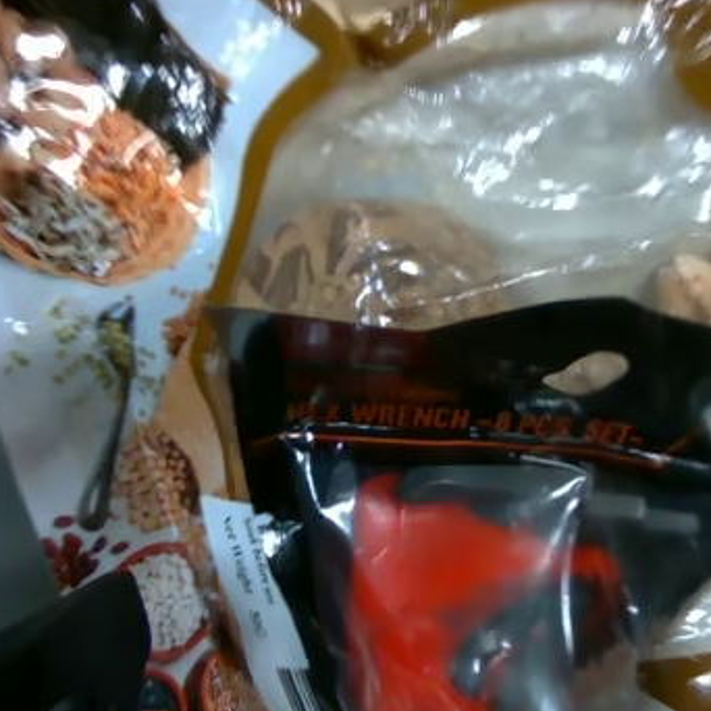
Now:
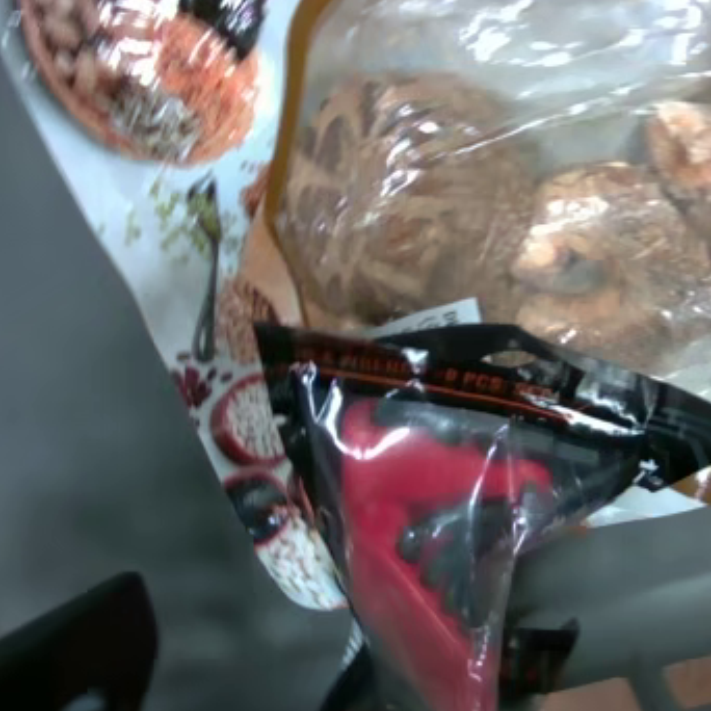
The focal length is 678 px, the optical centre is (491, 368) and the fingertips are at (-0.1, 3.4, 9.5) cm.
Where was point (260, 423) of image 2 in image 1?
[159, 604]
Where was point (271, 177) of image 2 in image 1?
[205, 310]
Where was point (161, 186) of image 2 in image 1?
[65, 305]
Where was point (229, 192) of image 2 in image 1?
[151, 322]
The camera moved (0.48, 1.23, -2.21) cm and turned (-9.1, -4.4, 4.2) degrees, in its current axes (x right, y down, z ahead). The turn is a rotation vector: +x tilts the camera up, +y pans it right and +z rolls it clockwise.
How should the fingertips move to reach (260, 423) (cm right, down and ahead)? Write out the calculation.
In image 1: (159, 604)
Lens distortion: small
Without the rotation = (159, 604) rotated by (9.1, 4.4, -4.2) degrees = (247, 503)
Parallax in y = 503 - 423 = 80 px
Pixels from centre = 503 - 368 = 135 px
Depth = (focal length × move down - pixels from centre × move ahead) / parallax = (678 × 1.23 - 135 × (-2.21)) / 80 = (833.94 - (-298.35)) / 80 = 1132.29 / 80 = 14.2 cm
Right of the camera = (x - centre x) × depth / focal length = (260 - 491) × 14.2 / 678 = -4.8 cm
Down from the camera = (y - centre y) × depth / focal length = (423 - 368) × 14.2 / 678 = 1.2 cm
Offset = (right, down, depth) - fingertips = (-4.8, 1.2, 14.2) - (-0.1, 3.4, 9.5) = (-4.7, -2.2, 4.7) cm
Is that point where the fingertips would close? no
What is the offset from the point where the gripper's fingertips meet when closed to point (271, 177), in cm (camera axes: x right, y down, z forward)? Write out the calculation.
In image 1: (205, 310)
Lens distortion: small
Without the rotation = (205, 310) rotated by (9.1, 4.4, -4.2) degrees = (251, 222)
Parallax in y = 222 - 177 = 45 px
Pixels from centre = 222 - 368 = -146 px
Depth = (focal length × move down - pixels from centre × move ahead) / parallax = (678 × 1.23 - (-146) × (-2.21)) / 45 = (833.94 - 322.66) / 45 = 511.28 / 45 = 11.4 cm
Right of the camera = (x - centre x) × depth / focal length = (271 - 491) × 11.4 / 678 = -3.7 cm
Down from the camera = (y - centre y) × depth / focal length = (177 - 368) × 11.4 / 678 = -3.2 cm
Offset = (right, down, depth) - fingertips = (-3.7, -3.2, 11.4) - (-0.1, 3.4, 9.5) = (-3.6, -6.6, 1.9) cm
Is that point where the fingertips would close? no
